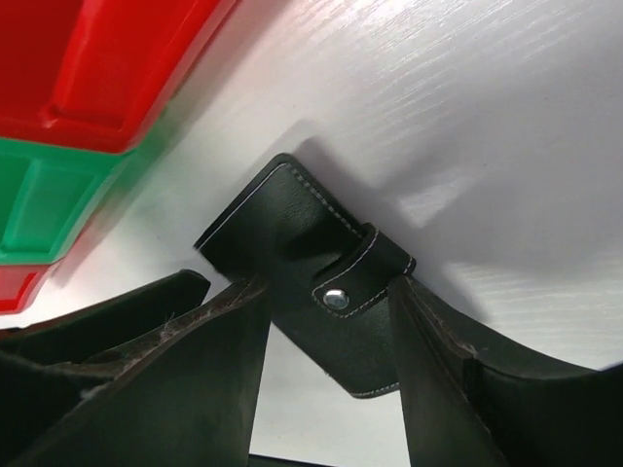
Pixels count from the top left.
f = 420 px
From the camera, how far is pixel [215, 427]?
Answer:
About 8.5 centimetres.
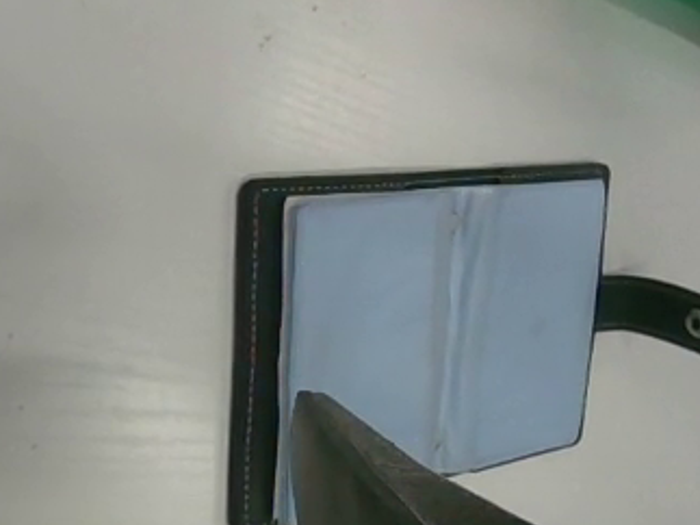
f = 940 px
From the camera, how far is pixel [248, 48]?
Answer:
About 24.5 centimetres.
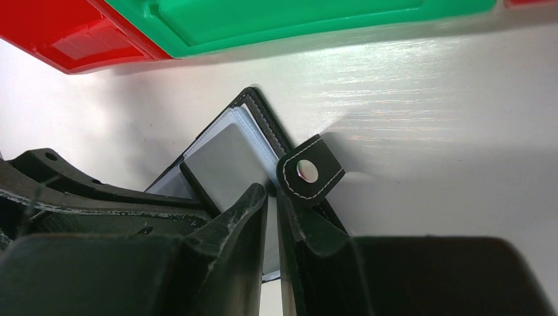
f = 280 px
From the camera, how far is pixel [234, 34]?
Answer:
About 11.0 centimetres.
